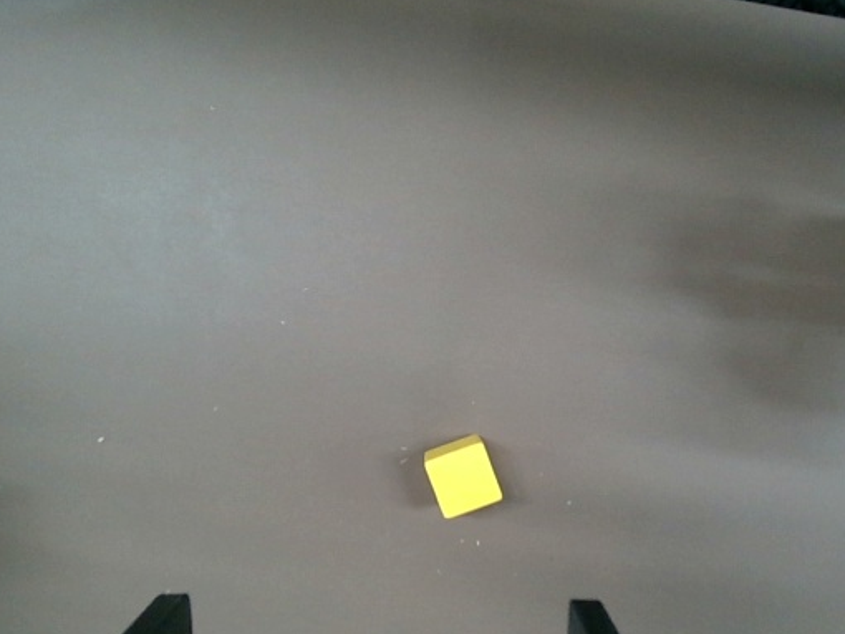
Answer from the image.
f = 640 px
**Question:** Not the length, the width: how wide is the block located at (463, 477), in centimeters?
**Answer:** About 5.2 cm across.

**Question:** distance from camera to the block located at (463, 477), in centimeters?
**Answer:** Somewhere near 50.7 cm.

